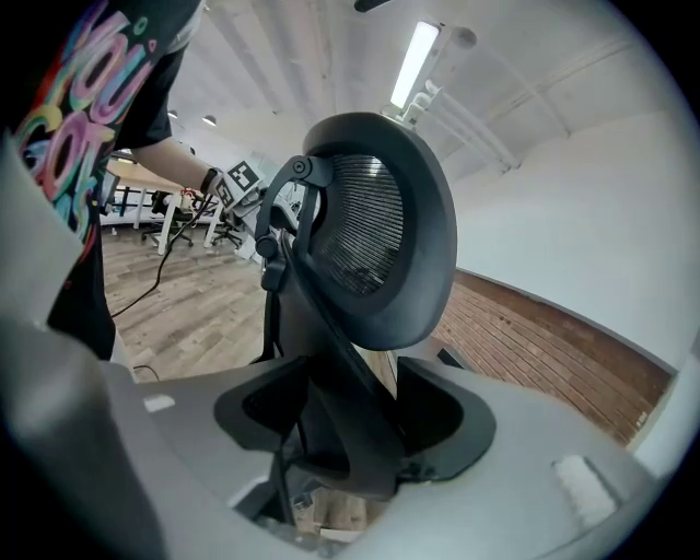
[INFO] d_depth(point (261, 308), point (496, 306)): 0.45 meters.
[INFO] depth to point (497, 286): 1.10 meters.
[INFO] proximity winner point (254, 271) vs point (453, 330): Point (453, 330).
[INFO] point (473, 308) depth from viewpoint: 1.26 meters.
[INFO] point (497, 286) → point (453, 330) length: 0.56 meters.
